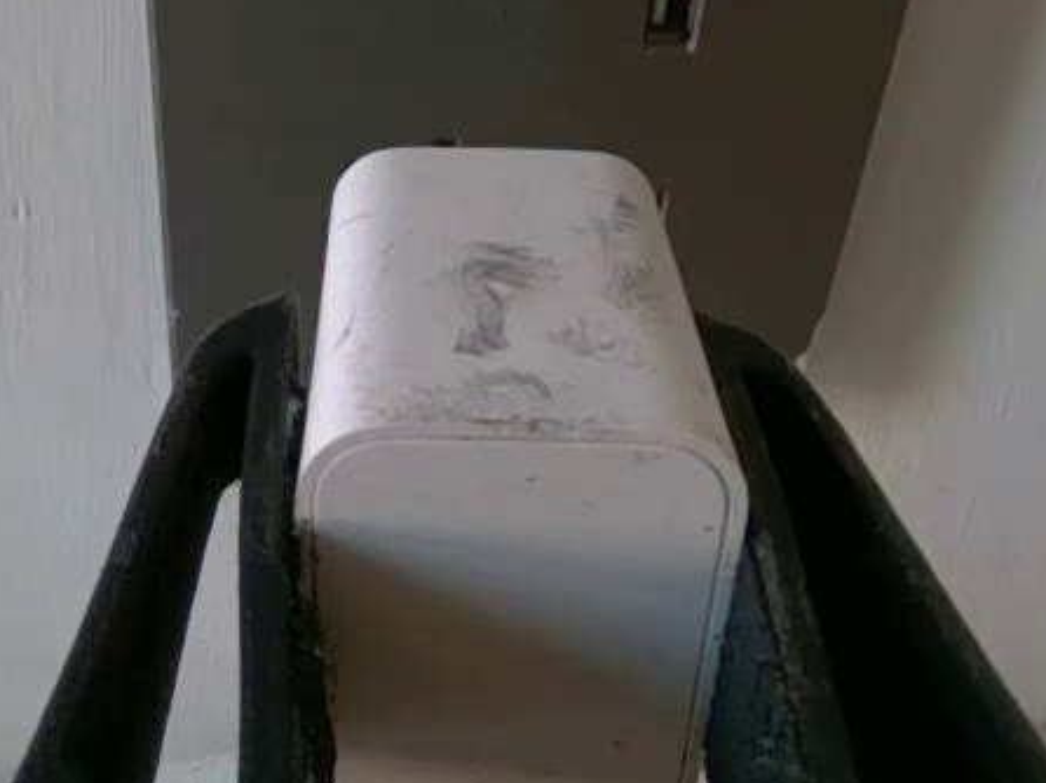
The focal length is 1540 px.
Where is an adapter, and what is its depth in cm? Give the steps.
Position in the image: (507, 495)
Endpoints: (313, 577), (732, 577)
Apparent span = 732 - 313 = 419 px
True span ≈ 2.7 cm
Depth = focal length · true span / apparent span = 1540 · 2.7 / 419 = 9.9 cm
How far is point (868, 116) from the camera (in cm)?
18.5
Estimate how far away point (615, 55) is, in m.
0.180
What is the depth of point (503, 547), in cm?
9.8
